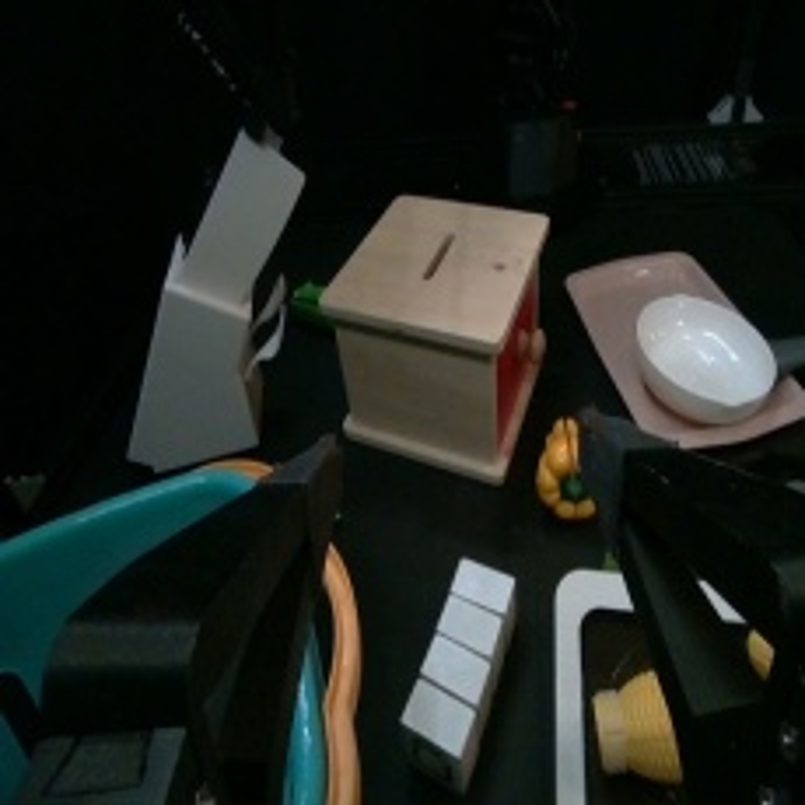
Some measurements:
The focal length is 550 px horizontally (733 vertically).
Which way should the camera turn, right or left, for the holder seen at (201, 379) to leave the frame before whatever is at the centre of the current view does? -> right
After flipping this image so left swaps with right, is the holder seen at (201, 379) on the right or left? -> right
